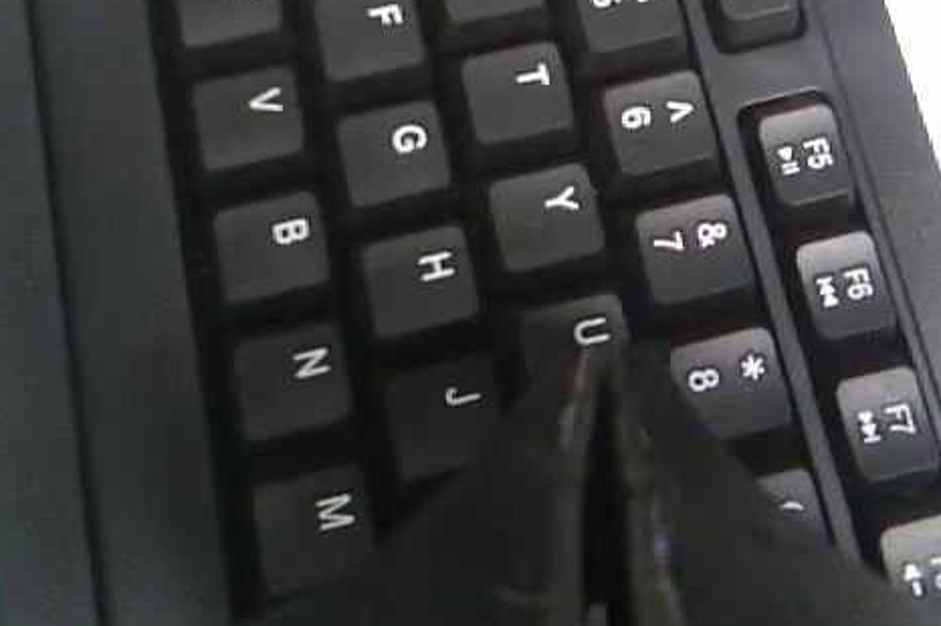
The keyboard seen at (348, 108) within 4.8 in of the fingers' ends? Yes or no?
Yes
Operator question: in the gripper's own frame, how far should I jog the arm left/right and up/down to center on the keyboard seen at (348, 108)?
1.4 in to the left and 1.3 in up
